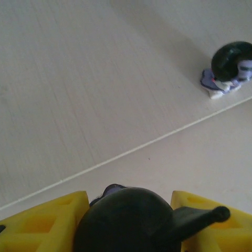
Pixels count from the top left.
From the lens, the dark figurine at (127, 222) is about 2.7 inches away.
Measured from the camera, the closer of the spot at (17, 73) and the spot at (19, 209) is the spot at (17, 73).
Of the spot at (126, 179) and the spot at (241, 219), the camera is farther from the spot at (126, 179).
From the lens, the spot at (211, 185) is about 9.2 inches away.
